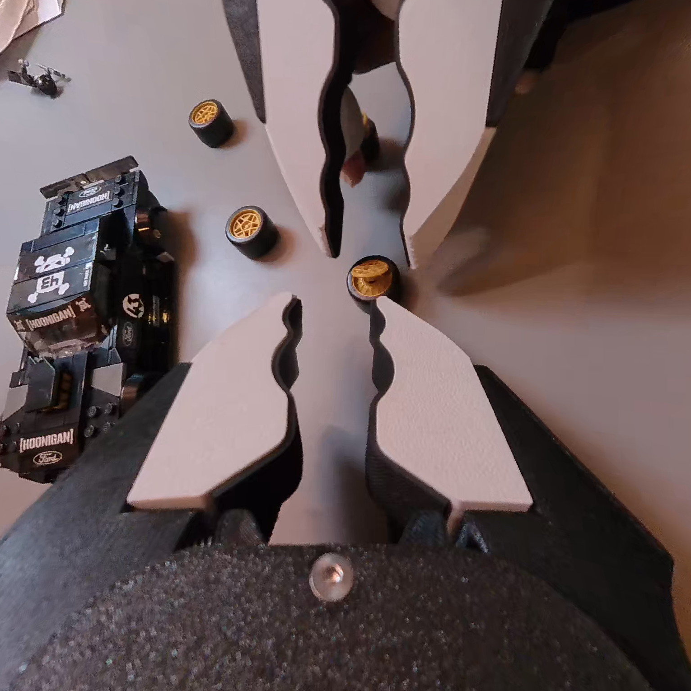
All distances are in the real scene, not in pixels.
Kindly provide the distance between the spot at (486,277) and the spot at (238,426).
12.7 centimetres.
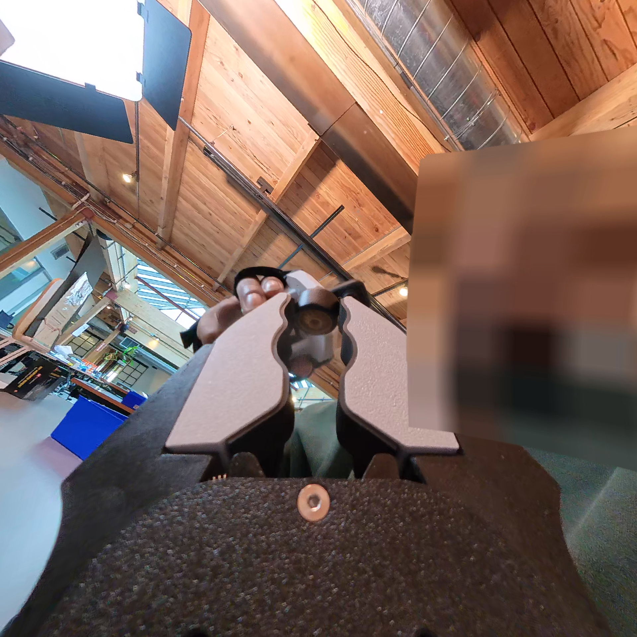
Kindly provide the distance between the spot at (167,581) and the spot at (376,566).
3.1 centimetres.
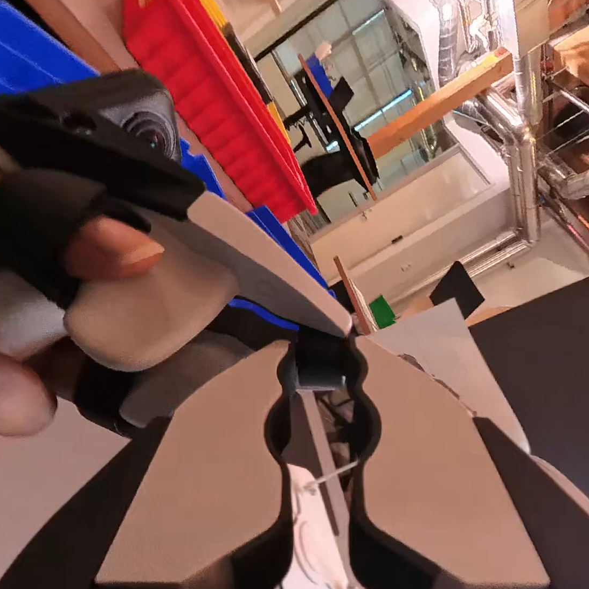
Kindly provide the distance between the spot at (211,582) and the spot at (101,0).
84.1 centimetres.
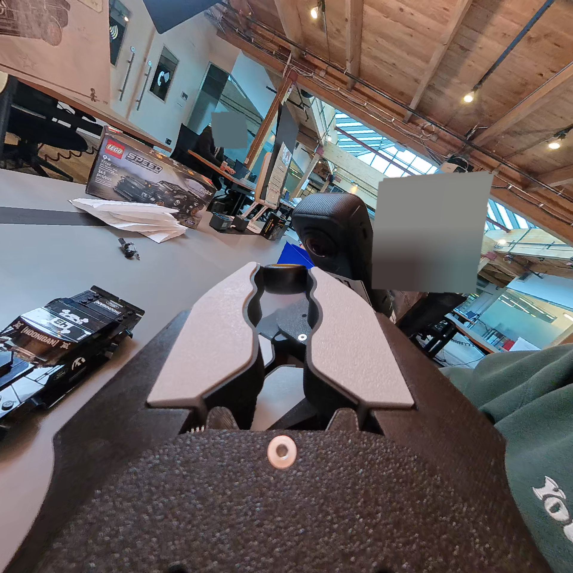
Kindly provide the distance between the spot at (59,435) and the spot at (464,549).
20.2 centimetres.
